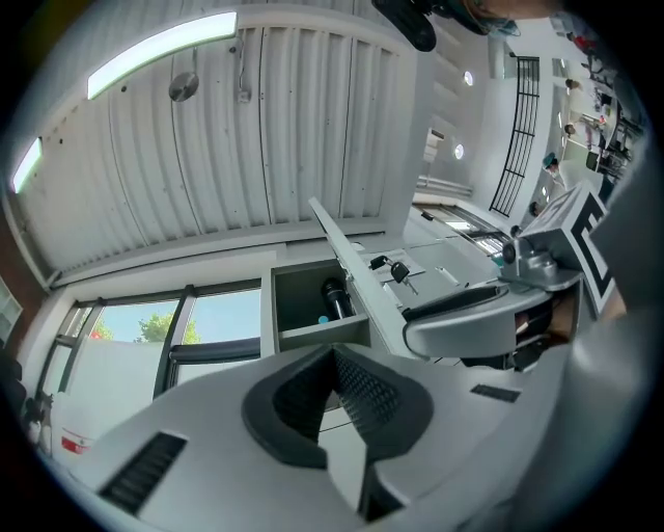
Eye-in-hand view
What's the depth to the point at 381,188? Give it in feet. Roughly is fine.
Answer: 5
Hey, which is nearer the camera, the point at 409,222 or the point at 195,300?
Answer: point at 195,300
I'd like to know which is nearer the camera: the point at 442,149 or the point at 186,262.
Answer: point at 186,262
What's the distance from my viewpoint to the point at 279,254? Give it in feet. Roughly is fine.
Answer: 4
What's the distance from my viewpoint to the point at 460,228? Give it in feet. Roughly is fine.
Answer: 10
